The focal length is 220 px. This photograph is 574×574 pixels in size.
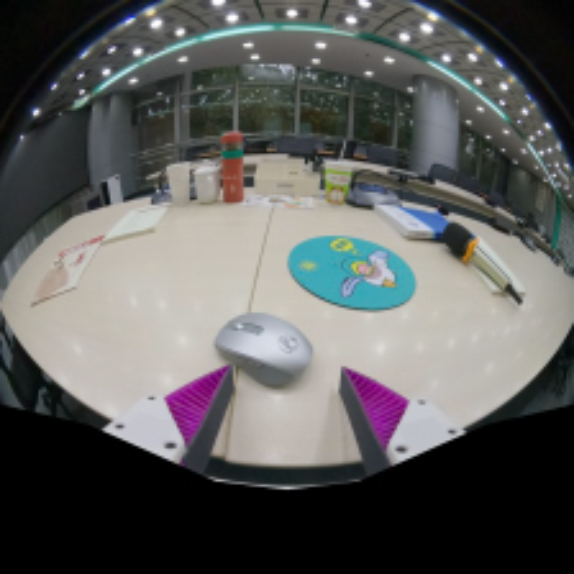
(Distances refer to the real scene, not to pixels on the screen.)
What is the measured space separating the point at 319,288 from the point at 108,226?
27.99 inches

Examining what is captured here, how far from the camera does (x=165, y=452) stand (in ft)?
0.185

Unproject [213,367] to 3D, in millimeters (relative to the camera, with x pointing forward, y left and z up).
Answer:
(206, 74, -82)

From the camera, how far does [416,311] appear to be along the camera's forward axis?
0.919ft

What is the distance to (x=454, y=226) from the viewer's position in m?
0.407

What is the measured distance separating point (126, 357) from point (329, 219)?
0.519 metres

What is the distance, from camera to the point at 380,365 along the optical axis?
8.35 inches

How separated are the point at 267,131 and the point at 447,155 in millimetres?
3741

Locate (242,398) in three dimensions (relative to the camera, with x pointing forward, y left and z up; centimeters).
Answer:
(18.2, 4.1, -10.1)

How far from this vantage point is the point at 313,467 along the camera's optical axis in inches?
5.63

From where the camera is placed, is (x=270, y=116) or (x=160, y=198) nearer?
(x=160, y=198)

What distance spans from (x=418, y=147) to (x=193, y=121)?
15.656ft

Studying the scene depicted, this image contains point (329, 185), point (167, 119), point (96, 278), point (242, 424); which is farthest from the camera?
point (167, 119)

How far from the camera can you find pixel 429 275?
0.357 m

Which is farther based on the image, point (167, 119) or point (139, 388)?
point (167, 119)

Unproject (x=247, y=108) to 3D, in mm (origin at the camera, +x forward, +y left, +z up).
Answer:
(3704, 884, 3908)

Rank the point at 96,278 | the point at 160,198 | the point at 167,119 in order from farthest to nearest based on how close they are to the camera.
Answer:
the point at 167,119 > the point at 160,198 > the point at 96,278

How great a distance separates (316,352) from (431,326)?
168mm

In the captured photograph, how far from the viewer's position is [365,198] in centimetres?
64.3

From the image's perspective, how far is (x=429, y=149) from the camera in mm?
2799

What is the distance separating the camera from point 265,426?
0.529 ft

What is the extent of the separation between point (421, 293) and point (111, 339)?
0.455 meters

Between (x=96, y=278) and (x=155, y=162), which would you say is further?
(x=155, y=162)
